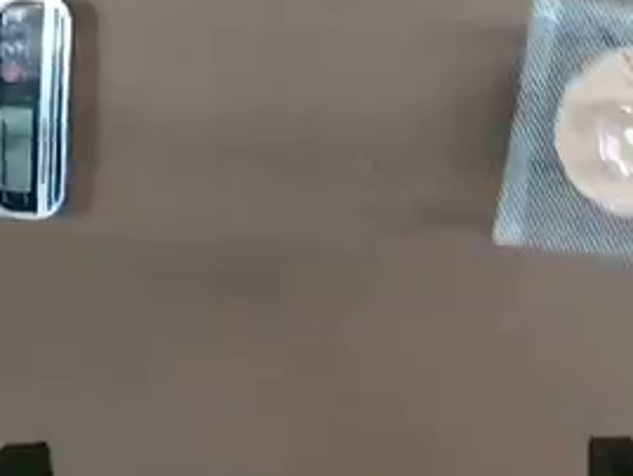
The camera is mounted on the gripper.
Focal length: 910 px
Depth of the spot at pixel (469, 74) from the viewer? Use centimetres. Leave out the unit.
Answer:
56.5
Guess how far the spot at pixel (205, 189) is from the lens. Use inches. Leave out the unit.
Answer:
24.1
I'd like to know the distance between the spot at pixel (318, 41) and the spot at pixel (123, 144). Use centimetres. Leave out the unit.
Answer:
14.9
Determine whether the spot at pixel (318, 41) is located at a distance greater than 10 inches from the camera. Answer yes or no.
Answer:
Yes.
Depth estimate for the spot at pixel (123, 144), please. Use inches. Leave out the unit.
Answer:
24.2
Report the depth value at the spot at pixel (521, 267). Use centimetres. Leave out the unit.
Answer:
58.3
